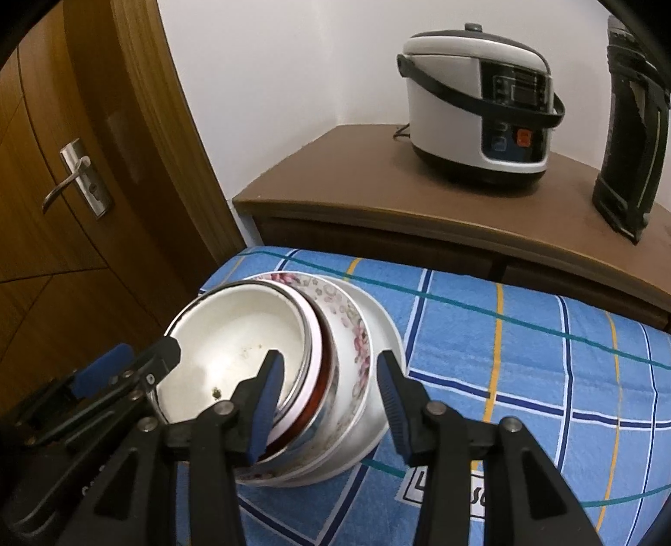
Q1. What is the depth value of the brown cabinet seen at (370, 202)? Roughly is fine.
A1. 29 cm

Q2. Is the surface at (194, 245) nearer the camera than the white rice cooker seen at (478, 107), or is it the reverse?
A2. the white rice cooker seen at (478, 107)

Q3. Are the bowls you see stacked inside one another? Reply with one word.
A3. Yes

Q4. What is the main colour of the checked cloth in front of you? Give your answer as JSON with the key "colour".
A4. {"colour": "blue"}

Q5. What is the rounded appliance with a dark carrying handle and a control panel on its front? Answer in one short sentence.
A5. It is a rice cooker.

